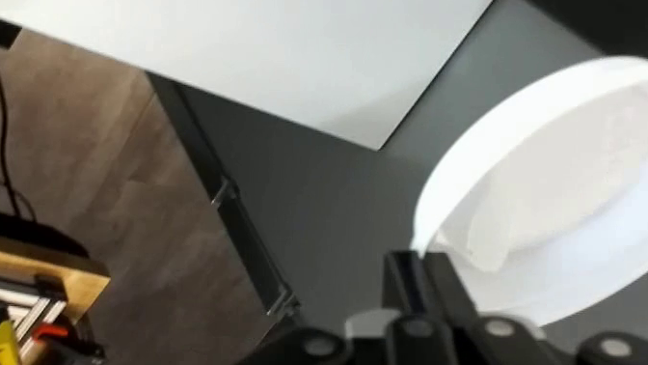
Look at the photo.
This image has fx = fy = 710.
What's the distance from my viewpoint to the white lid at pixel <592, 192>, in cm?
20.3

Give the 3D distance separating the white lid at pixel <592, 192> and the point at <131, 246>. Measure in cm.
208.2

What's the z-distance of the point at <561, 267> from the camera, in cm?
21.2

